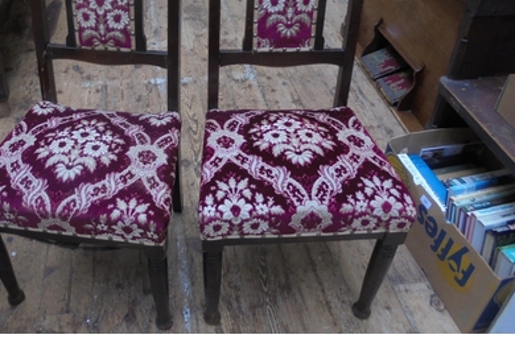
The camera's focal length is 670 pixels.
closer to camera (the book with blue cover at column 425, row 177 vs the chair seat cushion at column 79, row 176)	the chair seat cushion
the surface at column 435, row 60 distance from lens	2.39 metres
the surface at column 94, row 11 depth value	1.88 metres
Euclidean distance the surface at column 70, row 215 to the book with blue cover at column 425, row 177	1.08 metres
